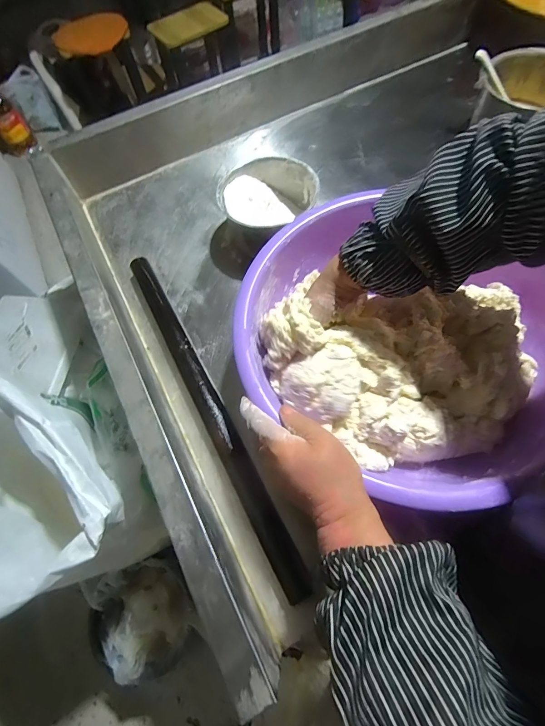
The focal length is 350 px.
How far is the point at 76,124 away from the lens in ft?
6.201

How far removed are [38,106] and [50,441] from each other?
7.077 ft

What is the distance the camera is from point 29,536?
0.598 m

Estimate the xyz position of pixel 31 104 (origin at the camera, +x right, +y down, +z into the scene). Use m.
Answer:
(-1.224, -1.312, 1.798)

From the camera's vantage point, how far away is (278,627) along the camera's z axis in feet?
1.214

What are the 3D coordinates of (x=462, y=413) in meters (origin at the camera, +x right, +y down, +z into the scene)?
(0.204, 0.054, 0.381)

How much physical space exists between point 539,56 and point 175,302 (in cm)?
76.4

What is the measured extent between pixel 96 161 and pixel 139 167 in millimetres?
77

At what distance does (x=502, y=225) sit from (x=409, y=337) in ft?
0.464

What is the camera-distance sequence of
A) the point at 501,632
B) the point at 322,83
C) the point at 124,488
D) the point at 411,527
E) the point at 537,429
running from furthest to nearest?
1. the point at 322,83
2. the point at 124,488
3. the point at 537,429
4. the point at 411,527
5. the point at 501,632

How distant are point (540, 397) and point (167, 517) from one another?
0.406 metres

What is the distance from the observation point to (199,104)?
2.069ft

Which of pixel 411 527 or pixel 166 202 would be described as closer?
pixel 411 527

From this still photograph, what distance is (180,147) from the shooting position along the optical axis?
0.683m

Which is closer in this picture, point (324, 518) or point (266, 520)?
point (324, 518)

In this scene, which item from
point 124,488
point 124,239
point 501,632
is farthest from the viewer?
point 124,239

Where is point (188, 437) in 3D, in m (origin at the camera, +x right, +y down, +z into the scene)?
(-0.109, 0.097, 0.459)

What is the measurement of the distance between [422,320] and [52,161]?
62.3cm

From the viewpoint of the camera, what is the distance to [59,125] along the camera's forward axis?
1.886 meters

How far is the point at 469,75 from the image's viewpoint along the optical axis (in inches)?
29.97

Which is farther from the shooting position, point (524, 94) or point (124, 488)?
point (524, 94)

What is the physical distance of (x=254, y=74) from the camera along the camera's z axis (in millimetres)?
637

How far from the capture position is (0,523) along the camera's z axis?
0.570m
